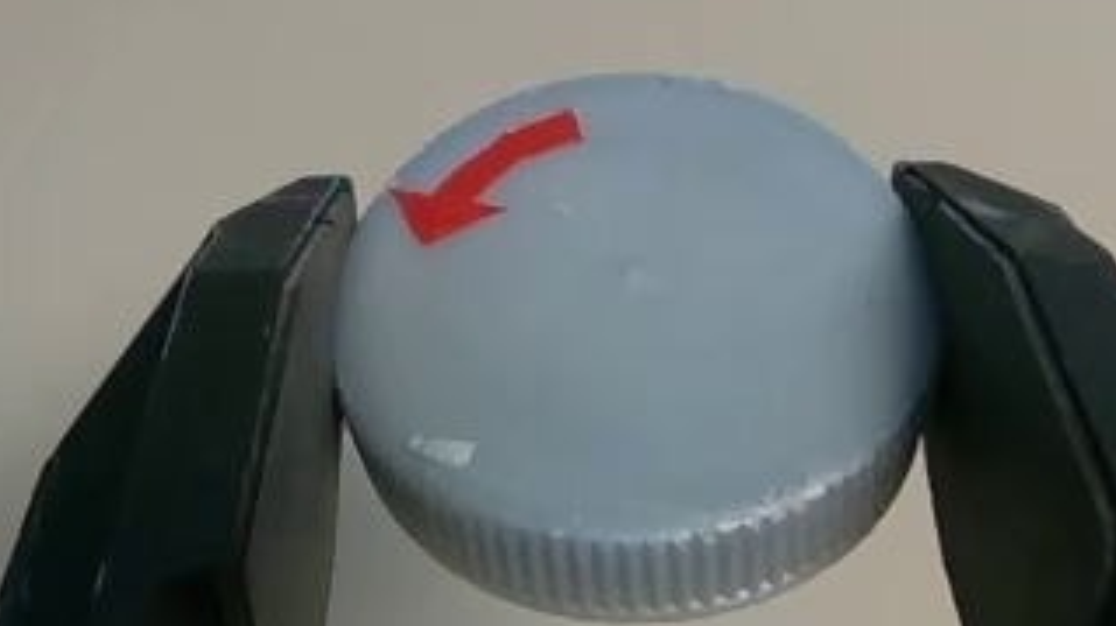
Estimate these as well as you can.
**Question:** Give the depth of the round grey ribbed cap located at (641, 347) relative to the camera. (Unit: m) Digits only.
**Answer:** 0.107

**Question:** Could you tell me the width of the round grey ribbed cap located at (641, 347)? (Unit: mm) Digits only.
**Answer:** 47

